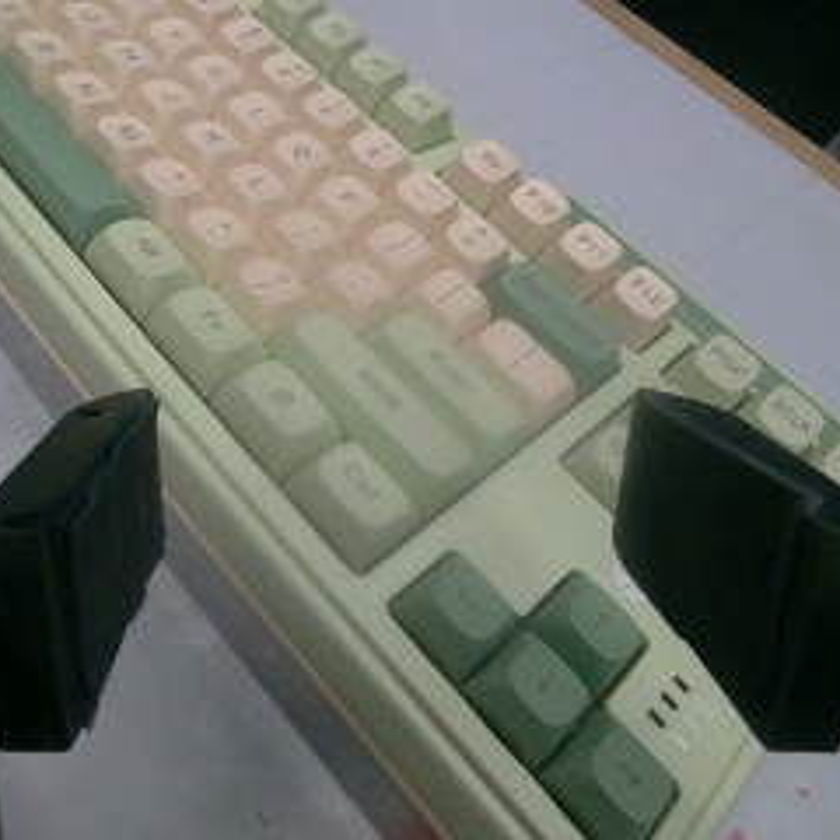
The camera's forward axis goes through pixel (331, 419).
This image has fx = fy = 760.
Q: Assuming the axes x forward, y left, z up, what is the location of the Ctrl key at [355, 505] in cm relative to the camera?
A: [14.3, -0.5, -1.6]
